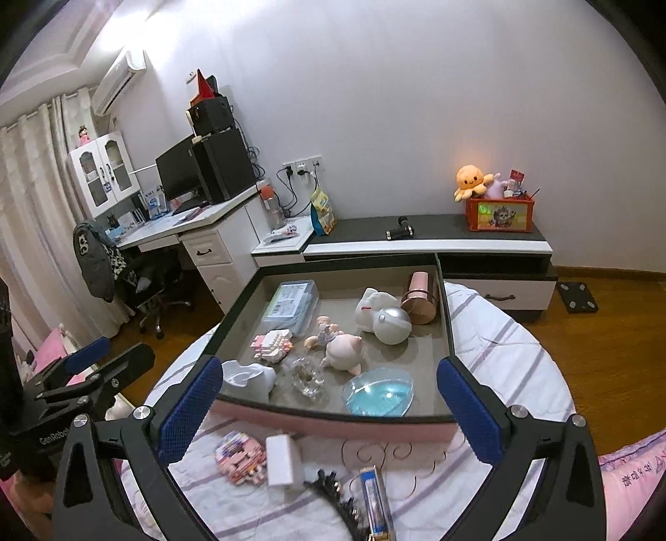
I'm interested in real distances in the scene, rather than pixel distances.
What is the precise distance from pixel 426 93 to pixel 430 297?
3.731ft

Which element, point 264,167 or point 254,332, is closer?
point 254,332

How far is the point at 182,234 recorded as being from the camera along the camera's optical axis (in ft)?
3.886

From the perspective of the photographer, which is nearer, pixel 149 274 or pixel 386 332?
pixel 386 332

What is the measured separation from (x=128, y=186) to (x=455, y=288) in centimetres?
262.3

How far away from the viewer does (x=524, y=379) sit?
19.7 centimetres

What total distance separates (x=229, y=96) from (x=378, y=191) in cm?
106.8

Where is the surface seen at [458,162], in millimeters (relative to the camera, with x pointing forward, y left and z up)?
(1040, -639, 603)

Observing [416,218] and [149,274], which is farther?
[149,274]

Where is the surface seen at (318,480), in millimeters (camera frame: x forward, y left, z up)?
(180, 9, -172)

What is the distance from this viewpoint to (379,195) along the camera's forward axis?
4.246 feet

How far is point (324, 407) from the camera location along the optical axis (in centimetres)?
24.6

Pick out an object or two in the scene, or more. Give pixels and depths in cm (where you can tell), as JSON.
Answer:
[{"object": "rose-gold cylinder", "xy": [421, 298], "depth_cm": 28.1}, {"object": "blue oval dish", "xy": [378, 395], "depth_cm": 23.5}, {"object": "labelled clear case", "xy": [291, 306]}, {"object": "clear glass bottle", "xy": [308, 376]}]

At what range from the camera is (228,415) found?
0.839 feet

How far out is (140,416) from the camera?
0.057 m

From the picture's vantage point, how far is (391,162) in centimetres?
116.2

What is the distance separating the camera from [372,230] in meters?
1.243

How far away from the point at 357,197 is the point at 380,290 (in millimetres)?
1090
